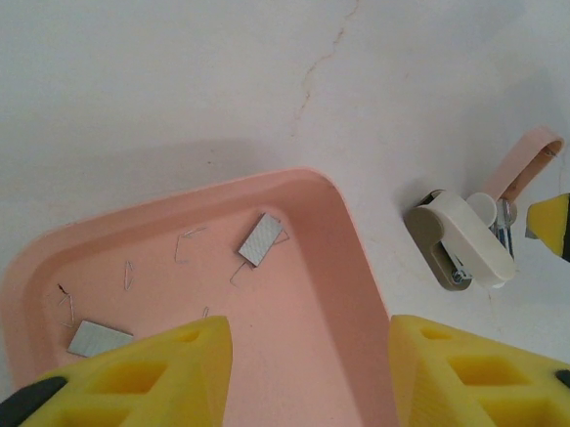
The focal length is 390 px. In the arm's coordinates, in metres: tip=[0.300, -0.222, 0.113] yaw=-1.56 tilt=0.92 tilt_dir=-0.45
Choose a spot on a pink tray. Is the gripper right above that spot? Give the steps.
Pink tray: pixel (306, 314)
Going straight down, the gripper lands at: (202, 332)
Error right in the image ≈ 0.053 m
Error up in the image ≈ 0.008 m
Image right, in the arm's axes = (cos(yaw), sin(yaw)) = (cos(-1.56), sin(-1.56)) = (0.011, -1.000)
Image up, in the arm's axes = (-sin(yaw), cos(yaw)) = (1.000, 0.011)
Move = error right × image right + error up × image up = 0.053 × (0.011, -1.000) + 0.008 × (1.000, 0.011) = (0.009, -0.053) m
Goal = tip + move = (0.300, -0.222) + (0.009, -0.053) = (0.309, -0.275) m
Distance to move = √(0.009² + (-0.053)²) = 0.054 m
Lined up (within 0.02 m)? 0.054 ≥ 0.02, so no
